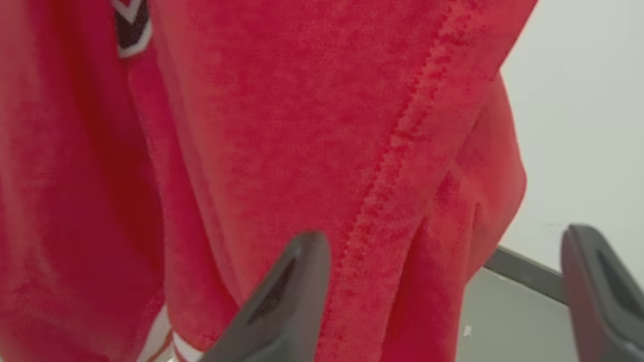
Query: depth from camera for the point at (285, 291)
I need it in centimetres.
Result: Roughly 9.3 cm.
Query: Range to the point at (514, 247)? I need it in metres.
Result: Roughly 0.735 m.
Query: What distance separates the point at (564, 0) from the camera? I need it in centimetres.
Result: Roughly 55.0 cm.
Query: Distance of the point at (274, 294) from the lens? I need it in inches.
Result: Roughly 3.7 in.
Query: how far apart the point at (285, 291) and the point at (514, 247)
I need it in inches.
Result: Roughly 27.4 in.
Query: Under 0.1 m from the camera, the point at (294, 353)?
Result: Yep.
